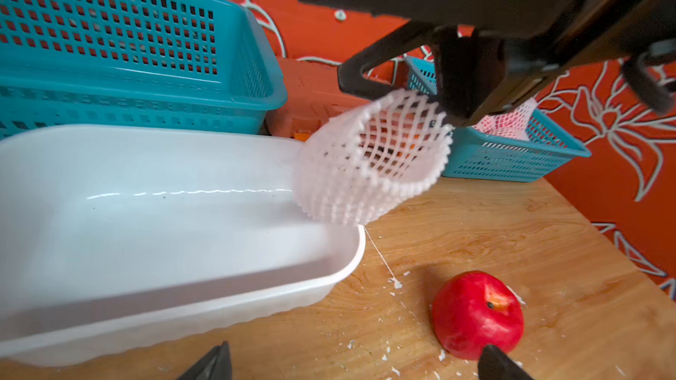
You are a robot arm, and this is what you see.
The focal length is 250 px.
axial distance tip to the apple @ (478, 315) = 0.090 metres
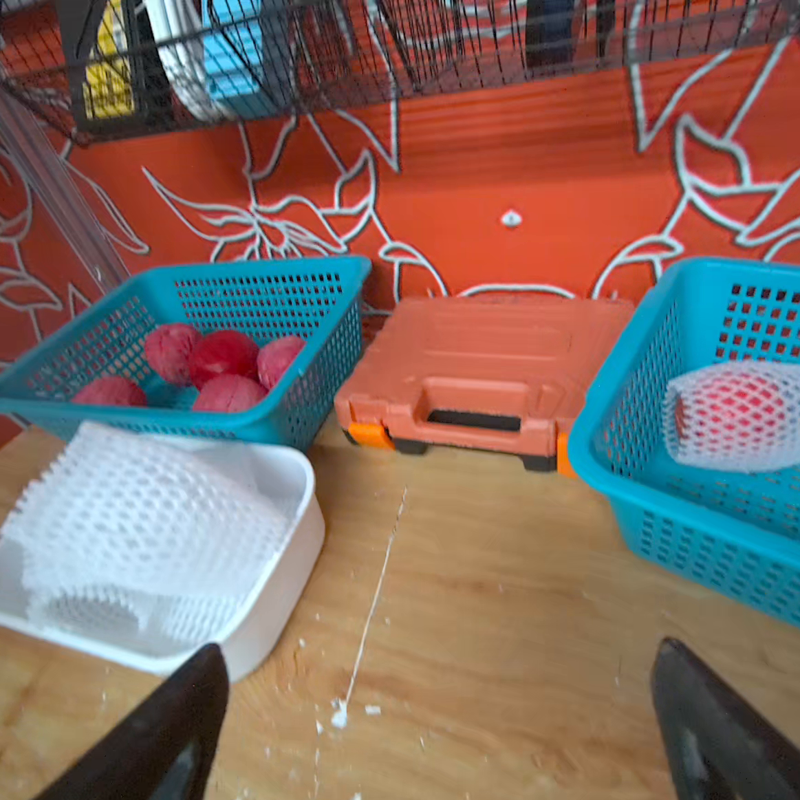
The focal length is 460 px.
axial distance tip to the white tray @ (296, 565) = 0.191 metres
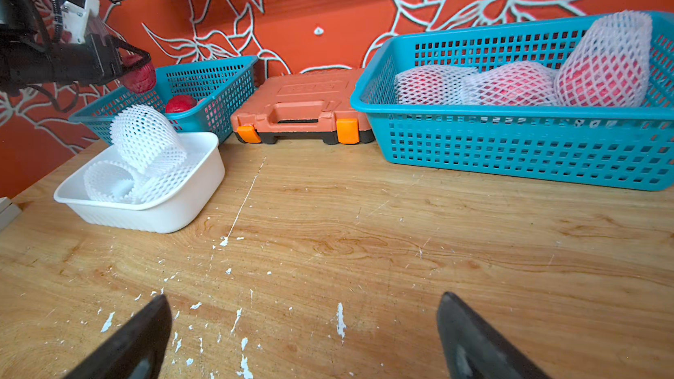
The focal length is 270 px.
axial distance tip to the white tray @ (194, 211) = 0.251 metres
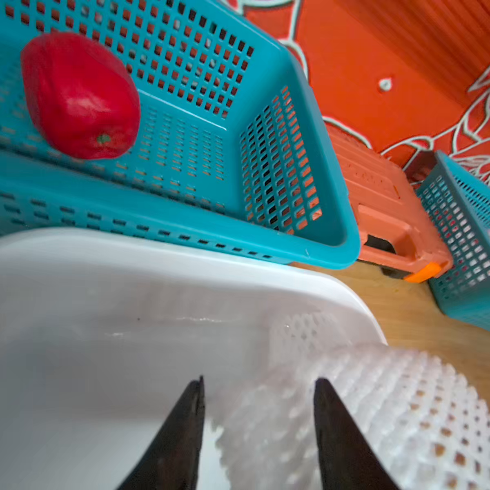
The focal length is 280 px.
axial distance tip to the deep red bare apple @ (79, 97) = 0.128 metres
